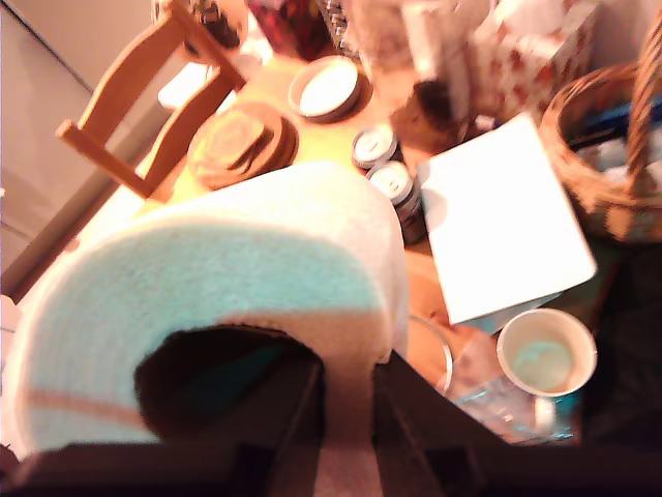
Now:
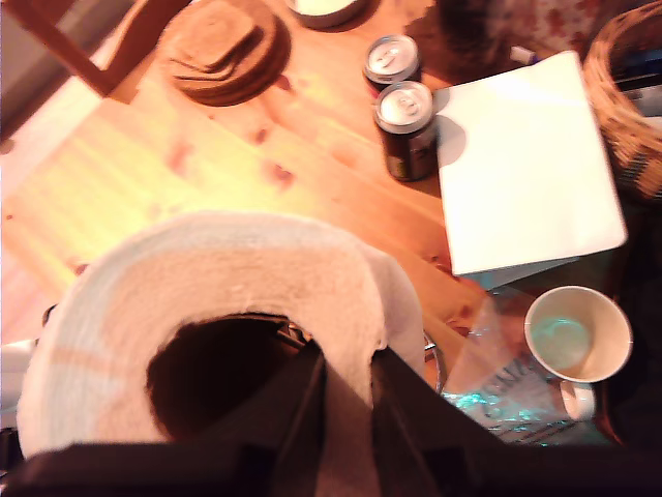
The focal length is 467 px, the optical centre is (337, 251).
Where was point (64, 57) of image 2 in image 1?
[112, 171]
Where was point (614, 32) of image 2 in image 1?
[563, 101]
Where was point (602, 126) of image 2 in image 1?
[563, 182]
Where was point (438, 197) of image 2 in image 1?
[430, 257]
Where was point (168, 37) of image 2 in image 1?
[195, 145]
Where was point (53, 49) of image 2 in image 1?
[102, 165]
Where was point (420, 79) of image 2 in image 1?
[402, 157]
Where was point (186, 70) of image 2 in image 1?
[211, 170]
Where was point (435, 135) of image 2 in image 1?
[421, 204]
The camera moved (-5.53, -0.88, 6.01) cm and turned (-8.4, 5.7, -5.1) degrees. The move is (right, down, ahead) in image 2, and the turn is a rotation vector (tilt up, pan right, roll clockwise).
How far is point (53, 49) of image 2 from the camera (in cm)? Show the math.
Same point in image 1: (102, 165)
Lens distortion: small
Corrected for the turn = (102, 165) rotated by (8.4, -5.7, 5.1) degrees = (41, 59)
Disparity in x = 41 - 53 = -12 px
Pixels from centre = 41 - 337 = -296 px
Depth = (focal length × move right - pixels from centre × move ahead) / disparity = (467 × (-5.53) - (-296) × 6.01) / (-12) = (-2582.51 - (-1778.96)) / (-12) = -803.55 / (-12) = 67.0 cm
